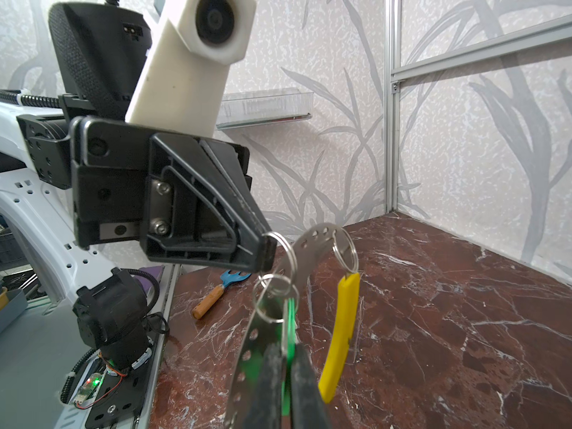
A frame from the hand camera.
Please tell me whether the green key at (287, 326) or the spot at (478, 245) is farther from the camera. spot at (478, 245)
Please tell me whether the spot at (555, 109) or the spot at (467, 41) is farther from the camera. spot at (467, 41)
Please tell me whether the spot at (50, 83) or the spot at (550, 68) is farther from the camera. spot at (50, 83)
Please tell me whether the spot at (261, 404) or the spot at (380, 320) is farther from the camera. spot at (380, 320)
Next, the distance between the green key at (287, 326) and the spot at (550, 68). Measure in cm. Number only. 63.5
